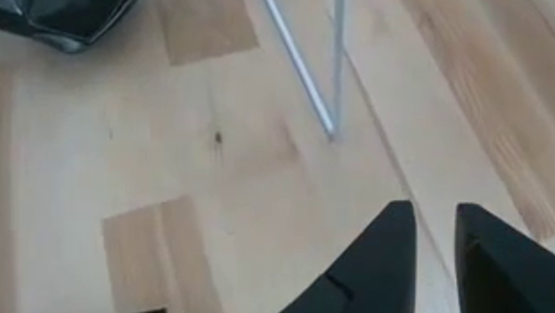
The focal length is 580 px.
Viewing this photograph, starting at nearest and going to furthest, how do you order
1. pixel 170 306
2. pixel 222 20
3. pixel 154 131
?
pixel 170 306 → pixel 154 131 → pixel 222 20

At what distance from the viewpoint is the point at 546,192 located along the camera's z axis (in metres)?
0.266

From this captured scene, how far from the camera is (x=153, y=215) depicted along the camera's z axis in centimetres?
28.1

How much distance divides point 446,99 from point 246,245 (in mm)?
126

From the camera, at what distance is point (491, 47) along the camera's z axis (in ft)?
1.017

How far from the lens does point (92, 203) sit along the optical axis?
28.6 cm

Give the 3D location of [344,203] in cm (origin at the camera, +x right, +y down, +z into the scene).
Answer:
(3.2, 2.2, 27.4)

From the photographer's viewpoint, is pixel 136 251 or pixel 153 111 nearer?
pixel 136 251

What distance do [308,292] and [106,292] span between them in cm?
21.2

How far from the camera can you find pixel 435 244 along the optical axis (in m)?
0.259

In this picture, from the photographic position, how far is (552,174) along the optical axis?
26.9 cm

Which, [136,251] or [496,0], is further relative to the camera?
[496,0]

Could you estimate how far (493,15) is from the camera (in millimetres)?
321

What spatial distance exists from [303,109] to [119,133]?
9.1 cm

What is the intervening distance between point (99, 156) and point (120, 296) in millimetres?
71

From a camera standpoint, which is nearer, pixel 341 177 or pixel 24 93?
pixel 341 177

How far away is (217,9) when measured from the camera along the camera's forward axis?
0.338 meters

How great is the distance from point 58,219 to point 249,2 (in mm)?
152

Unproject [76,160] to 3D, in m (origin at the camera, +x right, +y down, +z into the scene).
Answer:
(-0.094, 0.001, 0.298)

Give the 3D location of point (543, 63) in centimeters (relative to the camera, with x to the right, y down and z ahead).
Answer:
(14.8, -5.2, 30.2)

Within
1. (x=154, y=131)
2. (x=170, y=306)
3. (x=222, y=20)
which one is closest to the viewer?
(x=170, y=306)

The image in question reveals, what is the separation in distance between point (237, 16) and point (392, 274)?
0.278 m

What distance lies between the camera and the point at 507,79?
0.298 meters
